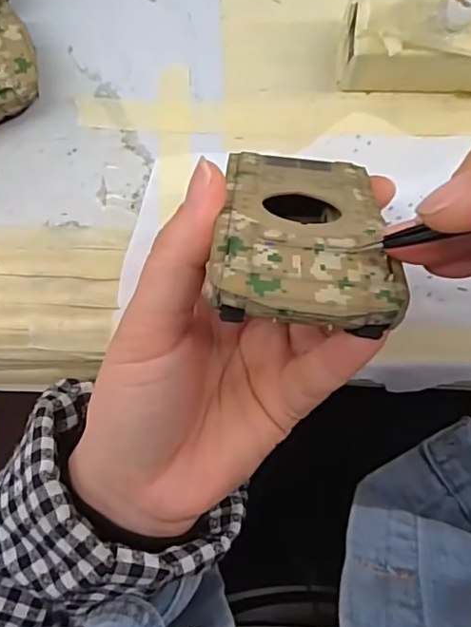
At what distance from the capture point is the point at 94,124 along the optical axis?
0.869 ft

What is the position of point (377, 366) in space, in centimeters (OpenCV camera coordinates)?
(6.2, 2.4, 25.4)

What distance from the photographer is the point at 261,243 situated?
15.0 centimetres

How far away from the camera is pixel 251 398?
0.21 metres

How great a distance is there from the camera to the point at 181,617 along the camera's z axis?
234 millimetres

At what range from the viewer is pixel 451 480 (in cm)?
40.7

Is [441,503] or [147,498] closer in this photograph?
[147,498]

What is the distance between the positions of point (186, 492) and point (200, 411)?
0.095 feet

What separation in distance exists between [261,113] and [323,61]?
36 millimetres

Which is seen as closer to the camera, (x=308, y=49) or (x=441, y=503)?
(x=308, y=49)

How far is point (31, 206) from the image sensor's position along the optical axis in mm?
263

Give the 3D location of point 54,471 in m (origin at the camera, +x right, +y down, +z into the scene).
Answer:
(-0.067, 0.058, 0.197)

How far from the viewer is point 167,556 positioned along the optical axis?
0.20m

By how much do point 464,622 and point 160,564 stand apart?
13.7cm

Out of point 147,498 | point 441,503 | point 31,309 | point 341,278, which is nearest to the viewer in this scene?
point 341,278

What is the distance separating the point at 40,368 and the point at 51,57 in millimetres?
151

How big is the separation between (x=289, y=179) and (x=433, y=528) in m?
0.22

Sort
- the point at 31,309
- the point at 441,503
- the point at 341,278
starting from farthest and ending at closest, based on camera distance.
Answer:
the point at 441,503
the point at 31,309
the point at 341,278

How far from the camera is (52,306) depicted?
0.25m

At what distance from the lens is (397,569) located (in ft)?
0.91

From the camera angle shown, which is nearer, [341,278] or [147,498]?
[341,278]

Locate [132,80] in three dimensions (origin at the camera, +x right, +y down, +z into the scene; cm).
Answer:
(-5.1, -11.2, 26.7)
